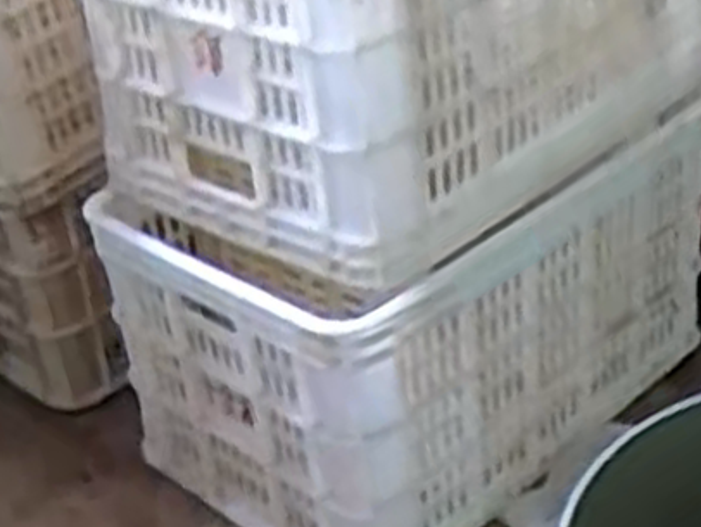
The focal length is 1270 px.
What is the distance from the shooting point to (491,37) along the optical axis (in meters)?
0.98

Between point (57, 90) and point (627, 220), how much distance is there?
1.772 ft

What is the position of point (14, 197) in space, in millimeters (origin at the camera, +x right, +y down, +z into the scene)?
(-320, -63, 1193)

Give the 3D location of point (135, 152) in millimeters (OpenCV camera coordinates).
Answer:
(-191, -98, 1116)

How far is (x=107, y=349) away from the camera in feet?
4.47

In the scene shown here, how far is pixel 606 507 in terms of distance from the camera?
692 millimetres

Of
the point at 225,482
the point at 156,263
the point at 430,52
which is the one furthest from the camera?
the point at 225,482

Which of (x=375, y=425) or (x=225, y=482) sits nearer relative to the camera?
(x=375, y=425)

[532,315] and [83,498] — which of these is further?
[83,498]

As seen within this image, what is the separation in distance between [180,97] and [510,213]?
11.31 inches

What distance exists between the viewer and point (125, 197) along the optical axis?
1147mm

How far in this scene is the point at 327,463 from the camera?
3.319ft

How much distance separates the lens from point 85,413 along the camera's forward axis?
53.30 inches

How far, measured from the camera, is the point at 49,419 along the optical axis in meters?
1.39

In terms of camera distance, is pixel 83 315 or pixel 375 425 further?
pixel 83 315

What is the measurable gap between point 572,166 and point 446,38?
205mm

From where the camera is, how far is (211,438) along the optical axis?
117.2 centimetres

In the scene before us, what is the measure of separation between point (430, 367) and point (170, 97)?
0.31m

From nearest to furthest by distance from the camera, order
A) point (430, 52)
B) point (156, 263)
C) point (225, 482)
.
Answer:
point (430, 52)
point (156, 263)
point (225, 482)

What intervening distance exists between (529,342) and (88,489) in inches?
18.32

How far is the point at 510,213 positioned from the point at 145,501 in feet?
1.50

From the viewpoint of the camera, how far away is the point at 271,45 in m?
0.93

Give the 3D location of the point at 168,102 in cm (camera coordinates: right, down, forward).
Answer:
(-15.0, -13.2, 103.6)
